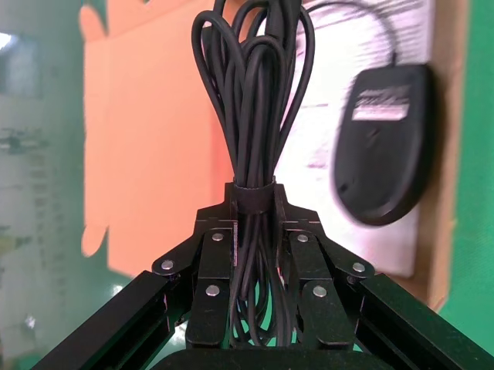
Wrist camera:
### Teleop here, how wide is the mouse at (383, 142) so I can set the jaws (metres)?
0.061 metres

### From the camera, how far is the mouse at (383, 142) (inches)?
8.3 inches

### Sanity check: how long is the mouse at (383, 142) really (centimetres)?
10.3 centimetres

